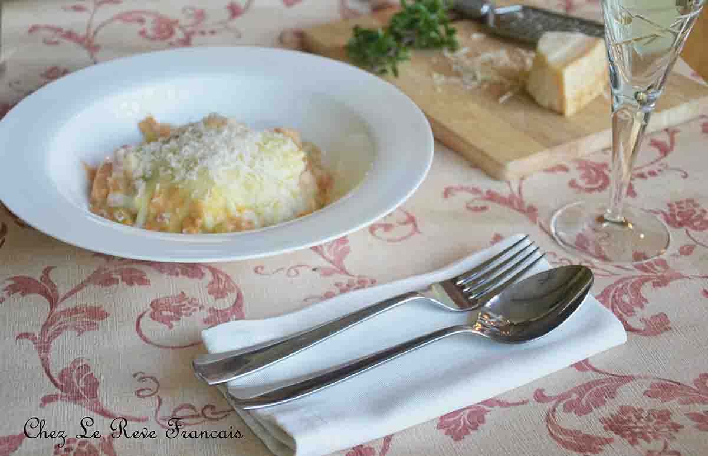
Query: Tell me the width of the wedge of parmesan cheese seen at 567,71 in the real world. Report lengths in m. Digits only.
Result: 0.057
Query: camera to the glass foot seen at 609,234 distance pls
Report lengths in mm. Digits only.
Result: 652
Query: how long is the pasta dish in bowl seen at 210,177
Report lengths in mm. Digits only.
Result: 134
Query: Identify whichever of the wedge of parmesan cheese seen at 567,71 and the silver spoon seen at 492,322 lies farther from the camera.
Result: wedge of parmesan cheese
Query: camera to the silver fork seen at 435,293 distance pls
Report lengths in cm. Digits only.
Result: 58.0
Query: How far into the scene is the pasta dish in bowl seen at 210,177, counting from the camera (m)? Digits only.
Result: 0.640
